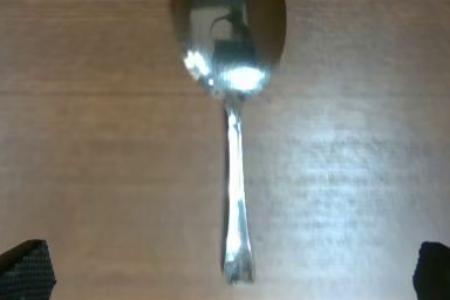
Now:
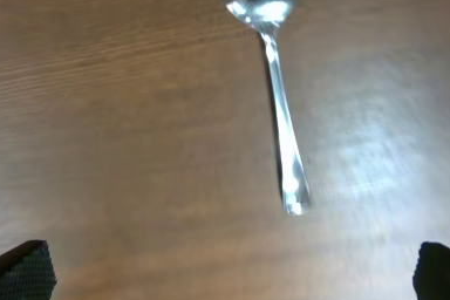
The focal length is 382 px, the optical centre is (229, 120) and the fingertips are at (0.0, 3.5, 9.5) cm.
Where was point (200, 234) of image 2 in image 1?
[126, 292]
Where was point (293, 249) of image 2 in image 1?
out of view
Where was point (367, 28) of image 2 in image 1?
[349, 113]
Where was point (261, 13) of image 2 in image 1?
[230, 78]
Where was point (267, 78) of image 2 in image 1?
[224, 147]
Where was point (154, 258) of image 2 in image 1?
out of view
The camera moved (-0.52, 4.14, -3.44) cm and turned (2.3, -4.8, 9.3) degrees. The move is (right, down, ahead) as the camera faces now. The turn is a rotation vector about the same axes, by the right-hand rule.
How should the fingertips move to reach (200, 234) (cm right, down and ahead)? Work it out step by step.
Match in image 1: (126, 292)
Lens distortion: small
Without the rotation = (126, 292) rotated by (-2.3, 4.8, -9.3) degrees = (188, 320)
Parallax in y = 320 - 234 = 86 px
Pixels from centre = 320 - 120 = 200 px
Depth = (focal length * move down - pixels from centre * move ahead) / parallax = (382 * 4.14 - 200 * (-3.44)) / 86 = (1581.48 - (-688)) / 86 = 2269.48 / 86 = 26.4 cm
Right of the camera = (x - centre x) * depth / focal length = (200 - 229) * 26.4 / 382 = -2.0 cm
Down from the camera = (y - centre y) * depth / focal length = (234 - 120) * 26.4 / 382 = 7.9 cm
Offset = (right, down, depth) - fingertips = (-2.0, 7.9, 26.4) - (0.0, 3.5, 9.5) = (-2.0, 4.4, 16.9) cm
Would the fingertips close on that exact spot? no
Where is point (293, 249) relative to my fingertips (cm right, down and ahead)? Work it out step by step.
Match in image 1: out of view, so can't triangulate
Depth: about 26.9 cm
Right of the camera = (x - centre x) * depth / focal length = (293 - 229) * 26.9 / 382 = 4.5 cm
Down from the camera = (y - centre y) * depth / focal length = (249 - 120) * 26.9 / 382 = 9.1 cm
Offset = (right, down, depth) - fingertips = (4.5, 9.1, 26.9) - (0.0, 3.5, 9.5) = (4.5, 5.6, 17.4) cm
Would the fingertips close on that exact spot? no
